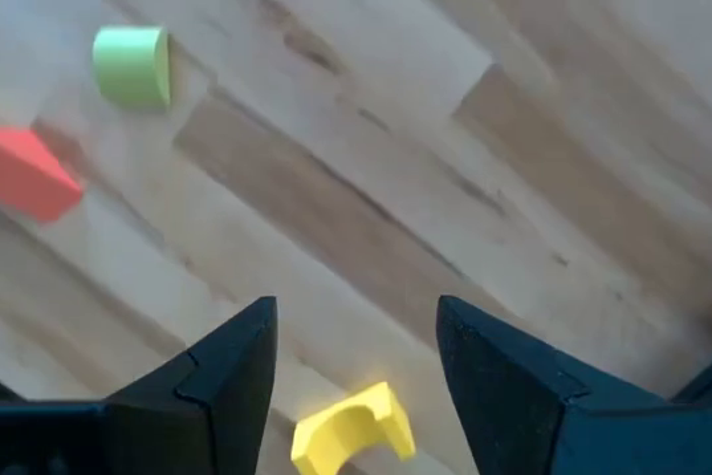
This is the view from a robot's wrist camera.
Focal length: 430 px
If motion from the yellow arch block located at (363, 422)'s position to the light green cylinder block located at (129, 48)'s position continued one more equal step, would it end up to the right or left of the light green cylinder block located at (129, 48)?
Left
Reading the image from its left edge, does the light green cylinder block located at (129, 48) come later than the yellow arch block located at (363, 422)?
No
